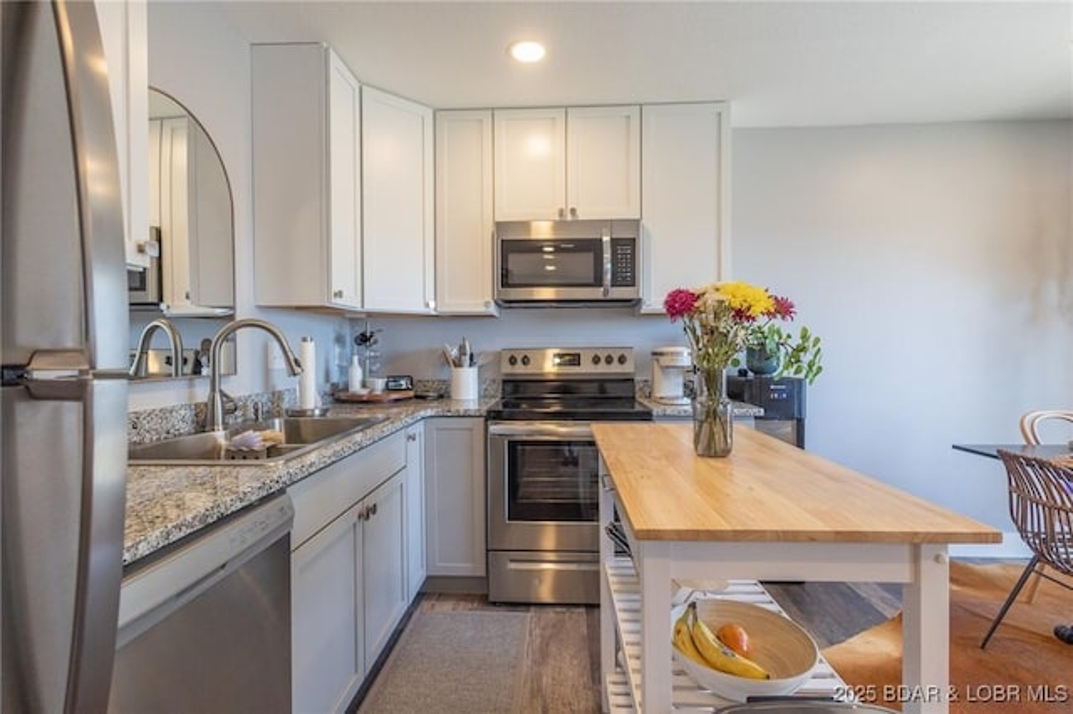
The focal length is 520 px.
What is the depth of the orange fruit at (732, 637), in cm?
106.2
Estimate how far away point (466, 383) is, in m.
2.820
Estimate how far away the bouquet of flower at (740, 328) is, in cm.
128.8
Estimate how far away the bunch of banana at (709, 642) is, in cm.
100.0
